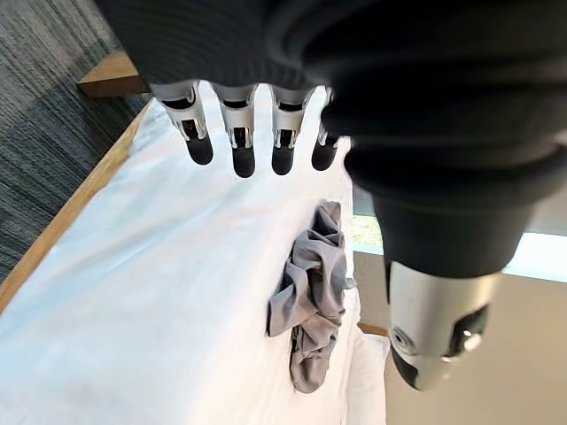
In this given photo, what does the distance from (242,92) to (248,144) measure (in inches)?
1.95

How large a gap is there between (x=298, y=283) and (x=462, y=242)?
0.30 metres

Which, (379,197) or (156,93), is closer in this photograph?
(379,197)

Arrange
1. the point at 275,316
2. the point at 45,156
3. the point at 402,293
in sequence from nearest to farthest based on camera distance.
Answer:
the point at 402,293 → the point at 275,316 → the point at 45,156

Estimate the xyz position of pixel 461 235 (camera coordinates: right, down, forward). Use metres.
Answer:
(0.043, 0.002, 0.069)

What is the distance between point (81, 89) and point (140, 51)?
915 millimetres

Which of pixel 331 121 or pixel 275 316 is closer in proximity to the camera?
pixel 331 121

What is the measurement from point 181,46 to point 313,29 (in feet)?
0.11

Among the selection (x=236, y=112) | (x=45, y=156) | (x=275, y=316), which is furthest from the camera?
(x=45, y=156)

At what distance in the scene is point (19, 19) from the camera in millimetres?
593

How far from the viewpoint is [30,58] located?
24.87 inches

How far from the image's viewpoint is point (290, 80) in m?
0.07

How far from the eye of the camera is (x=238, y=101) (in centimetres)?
14.0

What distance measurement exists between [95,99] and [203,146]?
2.787 ft

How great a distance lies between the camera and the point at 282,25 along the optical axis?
55mm

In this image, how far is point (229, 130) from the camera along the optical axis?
0.554ft

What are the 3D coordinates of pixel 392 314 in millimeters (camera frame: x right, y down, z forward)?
(42, 36, 114)

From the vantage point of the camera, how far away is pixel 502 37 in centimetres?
4.3

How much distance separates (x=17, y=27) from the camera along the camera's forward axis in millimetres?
592

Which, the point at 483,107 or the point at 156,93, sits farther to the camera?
the point at 156,93

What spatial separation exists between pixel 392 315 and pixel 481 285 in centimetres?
3.9

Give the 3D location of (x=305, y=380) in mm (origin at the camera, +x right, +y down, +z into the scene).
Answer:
(26, 251, 458)

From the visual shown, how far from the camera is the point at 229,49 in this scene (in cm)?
6.4
